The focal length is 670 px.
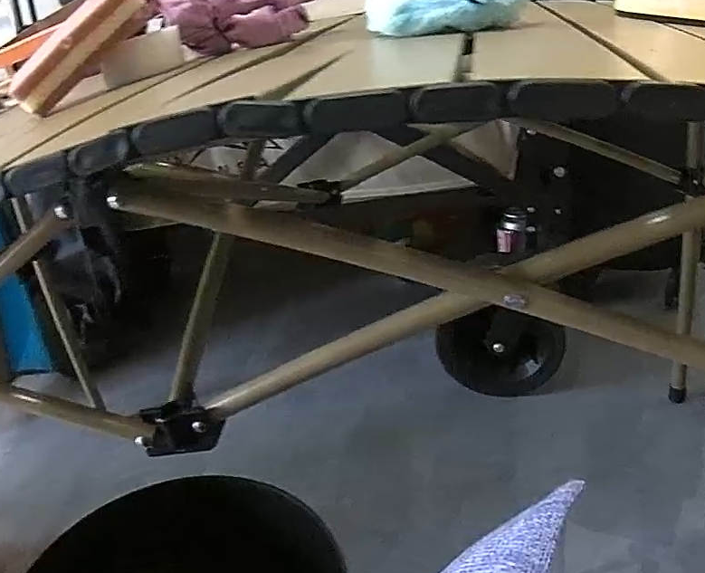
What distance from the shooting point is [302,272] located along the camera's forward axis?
1.343 metres

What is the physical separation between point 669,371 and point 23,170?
85.0cm

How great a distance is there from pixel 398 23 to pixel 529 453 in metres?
0.566

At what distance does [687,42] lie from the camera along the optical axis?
0.284 metres

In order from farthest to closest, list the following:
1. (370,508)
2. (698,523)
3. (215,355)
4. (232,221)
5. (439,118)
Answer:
(215,355), (370,508), (698,523), (232,221), (439,118)

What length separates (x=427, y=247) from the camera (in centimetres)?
126.9

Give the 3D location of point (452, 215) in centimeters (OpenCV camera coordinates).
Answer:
(19.4, -14.2, 132.6)

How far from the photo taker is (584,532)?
2.074ft

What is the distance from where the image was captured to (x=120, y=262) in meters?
0.930

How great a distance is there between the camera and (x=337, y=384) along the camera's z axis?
96.3cm

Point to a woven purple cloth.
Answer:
(494, 572)

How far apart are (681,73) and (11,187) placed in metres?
0.237

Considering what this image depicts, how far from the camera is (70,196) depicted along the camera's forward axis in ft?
1.056

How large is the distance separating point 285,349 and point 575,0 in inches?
26.90

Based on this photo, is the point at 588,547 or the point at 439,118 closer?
the point at 439,118

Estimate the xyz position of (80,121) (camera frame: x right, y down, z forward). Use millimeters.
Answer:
(-134, -85, 305)

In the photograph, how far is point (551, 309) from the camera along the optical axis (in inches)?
11.89

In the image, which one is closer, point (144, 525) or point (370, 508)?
point (144, 525)
